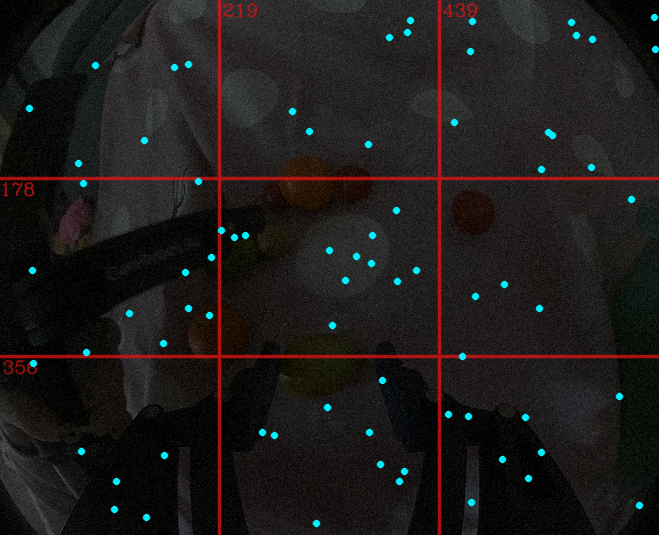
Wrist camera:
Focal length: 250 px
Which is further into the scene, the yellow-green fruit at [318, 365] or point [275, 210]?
Point [275, 210].
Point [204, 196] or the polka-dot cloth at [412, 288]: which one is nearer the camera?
The polka-dot cloth at [412, 288].
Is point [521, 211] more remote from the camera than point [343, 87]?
No.
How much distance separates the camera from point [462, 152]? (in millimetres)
167 millimetres.
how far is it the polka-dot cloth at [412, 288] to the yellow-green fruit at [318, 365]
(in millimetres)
75 millimetres.
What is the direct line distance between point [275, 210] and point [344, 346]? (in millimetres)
142 millimetres.
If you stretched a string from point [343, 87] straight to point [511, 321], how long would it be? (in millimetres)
250 millimetres.
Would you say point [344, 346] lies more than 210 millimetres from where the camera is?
No.
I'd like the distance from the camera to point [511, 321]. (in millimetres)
118 millimetres.
